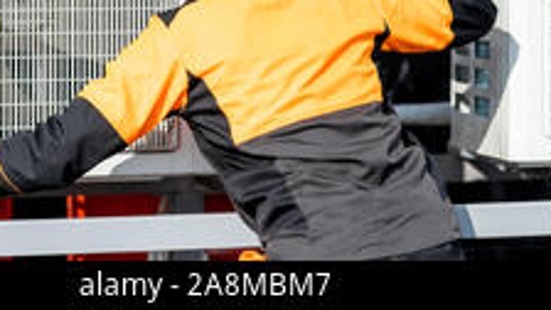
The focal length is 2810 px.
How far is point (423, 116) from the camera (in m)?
6.113
